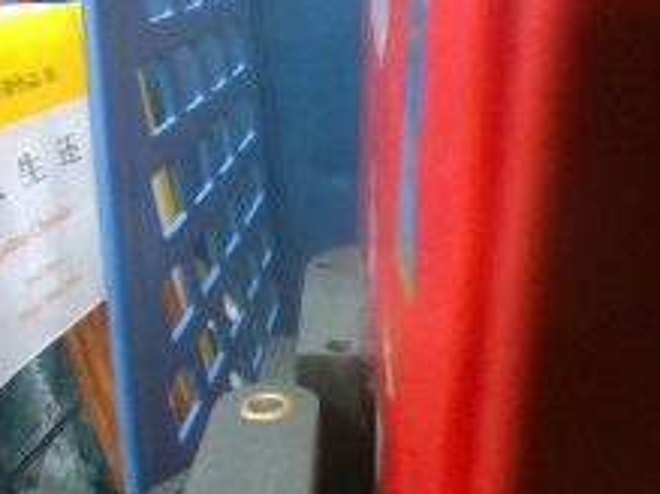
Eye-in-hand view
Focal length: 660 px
Depth comparison of the spot at (x=7, y=396) and the spot at (x=82, y=456): the farther is the spot at (x=82, y=456).
The straight-line distance between the spot at (x=7, y=194) and the blue perforated divider at (x=173, y=167) is 3.6 cm.
Of the two, the blue perforated divider at (x=173, y=167) and the spot at (x=251, y=115), the farther is the spot at (x=251, y=115).
The spot at (x=58, y=287) sits 14.7 cm from the camera.
